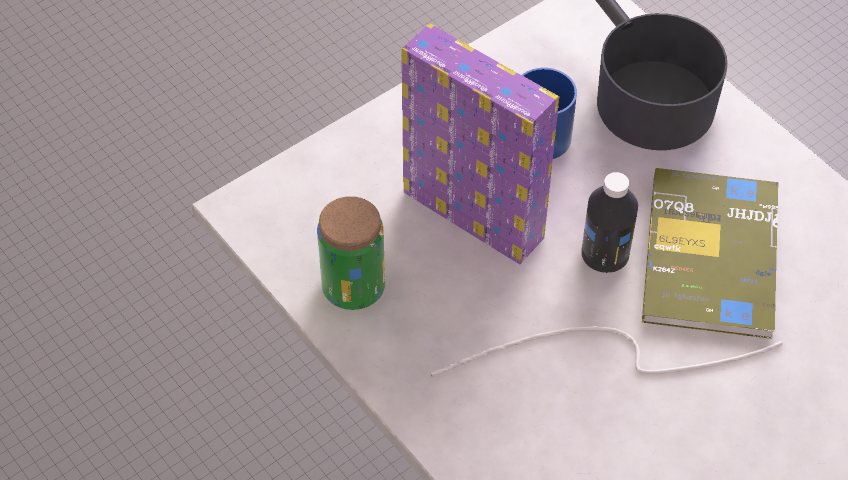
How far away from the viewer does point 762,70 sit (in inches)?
125.73

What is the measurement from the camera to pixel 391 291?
6.675 feet

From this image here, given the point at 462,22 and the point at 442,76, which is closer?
the point at 442,76

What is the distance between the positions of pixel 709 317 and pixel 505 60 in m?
0.512

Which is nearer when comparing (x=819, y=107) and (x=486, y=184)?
(x=486, y=184)

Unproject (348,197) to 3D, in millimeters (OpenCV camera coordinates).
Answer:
(-92, -52, 1945)

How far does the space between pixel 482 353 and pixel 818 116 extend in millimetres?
1400

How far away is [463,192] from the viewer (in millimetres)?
2030

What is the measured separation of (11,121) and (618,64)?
1.384 m

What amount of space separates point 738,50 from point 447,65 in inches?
58.34

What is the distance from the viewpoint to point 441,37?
75.37 inches

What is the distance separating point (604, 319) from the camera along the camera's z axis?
201.0 cm

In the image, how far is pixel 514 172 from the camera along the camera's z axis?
1.924 meters

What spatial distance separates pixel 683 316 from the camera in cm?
199.1

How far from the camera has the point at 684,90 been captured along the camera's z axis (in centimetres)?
223.3

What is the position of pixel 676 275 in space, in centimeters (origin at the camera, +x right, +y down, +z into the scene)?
(32.2, 4.5, 202.8)

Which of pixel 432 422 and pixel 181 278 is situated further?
pixel 181 278
